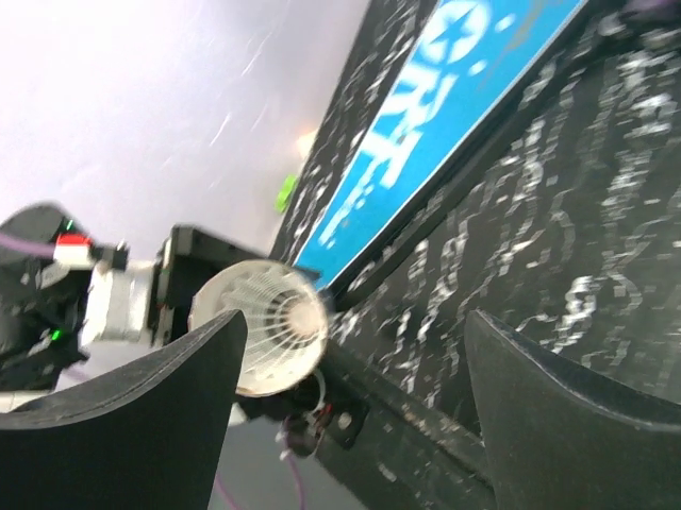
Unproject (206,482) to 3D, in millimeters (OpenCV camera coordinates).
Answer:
(-33, 57, 114)

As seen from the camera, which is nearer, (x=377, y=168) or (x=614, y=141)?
(x=614, y=141)

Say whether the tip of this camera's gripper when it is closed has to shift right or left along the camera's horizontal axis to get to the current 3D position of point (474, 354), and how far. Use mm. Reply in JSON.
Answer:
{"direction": "right", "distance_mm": 36}

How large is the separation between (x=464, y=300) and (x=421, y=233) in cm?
11.4

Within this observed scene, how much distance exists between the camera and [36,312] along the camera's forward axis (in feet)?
1.163

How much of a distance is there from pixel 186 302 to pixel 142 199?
1.524 ft

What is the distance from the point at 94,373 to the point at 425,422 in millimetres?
556

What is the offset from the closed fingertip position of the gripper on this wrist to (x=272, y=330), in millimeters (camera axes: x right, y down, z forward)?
(-38, 16, 80)

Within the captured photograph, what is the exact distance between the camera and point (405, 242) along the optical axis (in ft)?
2.039

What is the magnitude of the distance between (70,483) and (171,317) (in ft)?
0.965

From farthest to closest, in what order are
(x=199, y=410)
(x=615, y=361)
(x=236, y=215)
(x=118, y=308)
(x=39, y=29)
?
(x=236, y=215) > (x=39, y=29) > (x=615, y=361) > (x=118, y=308) > (x=199, y=410)

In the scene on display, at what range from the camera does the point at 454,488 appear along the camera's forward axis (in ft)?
1.611

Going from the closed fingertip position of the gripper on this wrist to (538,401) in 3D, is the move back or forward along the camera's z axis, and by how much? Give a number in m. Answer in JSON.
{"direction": "back", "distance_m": 0.062}

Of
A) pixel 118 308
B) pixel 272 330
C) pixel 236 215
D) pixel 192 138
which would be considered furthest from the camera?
pixel 236 215

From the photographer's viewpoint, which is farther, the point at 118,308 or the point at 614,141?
the point at 614,141

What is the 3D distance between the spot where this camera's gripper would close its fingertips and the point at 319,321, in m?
0.079

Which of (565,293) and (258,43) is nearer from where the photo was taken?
(565,293)

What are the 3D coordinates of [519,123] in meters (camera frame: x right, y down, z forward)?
(0.212, -0.155, 0.535)

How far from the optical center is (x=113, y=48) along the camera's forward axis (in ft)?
2.160

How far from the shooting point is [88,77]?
65.1cm

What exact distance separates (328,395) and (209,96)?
20.15 inches

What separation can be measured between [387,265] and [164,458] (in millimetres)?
555

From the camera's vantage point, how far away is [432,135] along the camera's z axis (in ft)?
2.029

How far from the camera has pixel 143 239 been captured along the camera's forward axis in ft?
2.509

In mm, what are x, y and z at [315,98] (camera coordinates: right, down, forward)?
(-47, -300, 884)

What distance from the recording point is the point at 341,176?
75.5 cm

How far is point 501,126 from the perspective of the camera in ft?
1.825
